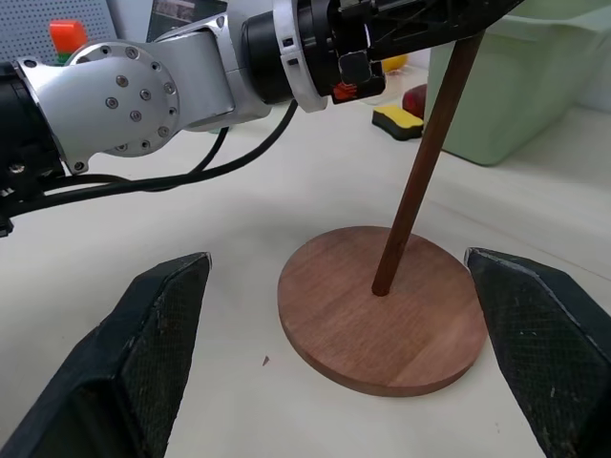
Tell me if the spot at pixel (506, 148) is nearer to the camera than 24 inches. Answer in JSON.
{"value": true}

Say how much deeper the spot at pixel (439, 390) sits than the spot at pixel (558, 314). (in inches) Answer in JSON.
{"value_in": 6.1}

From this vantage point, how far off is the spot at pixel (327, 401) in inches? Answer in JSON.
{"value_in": 8.5}

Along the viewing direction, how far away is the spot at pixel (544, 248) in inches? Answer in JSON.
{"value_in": 12.4}

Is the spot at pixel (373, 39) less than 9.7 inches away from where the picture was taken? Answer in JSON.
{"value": true}

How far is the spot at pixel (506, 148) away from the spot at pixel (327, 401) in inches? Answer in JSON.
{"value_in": 13.1}

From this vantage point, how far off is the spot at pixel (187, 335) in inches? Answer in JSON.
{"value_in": 3.3}

